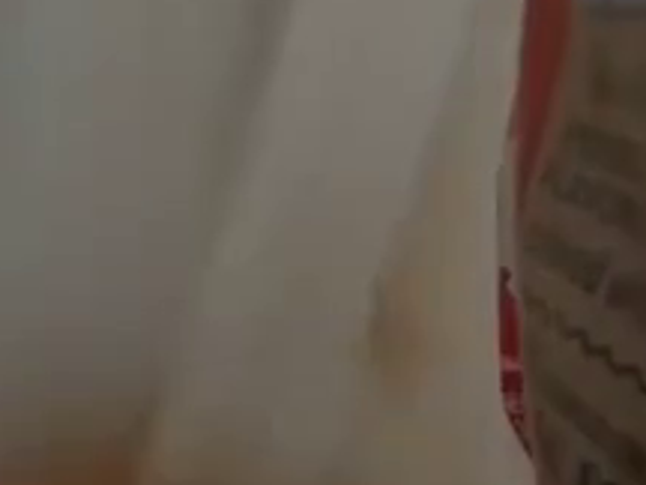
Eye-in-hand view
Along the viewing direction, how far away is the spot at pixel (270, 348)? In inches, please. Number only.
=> 11.1
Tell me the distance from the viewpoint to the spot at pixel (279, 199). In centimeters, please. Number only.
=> 28.2
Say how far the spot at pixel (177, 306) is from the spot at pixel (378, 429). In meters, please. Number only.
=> 0.064
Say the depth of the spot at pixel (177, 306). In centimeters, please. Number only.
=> 28.0
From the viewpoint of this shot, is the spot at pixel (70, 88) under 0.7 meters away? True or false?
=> True
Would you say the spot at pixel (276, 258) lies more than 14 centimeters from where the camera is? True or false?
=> True
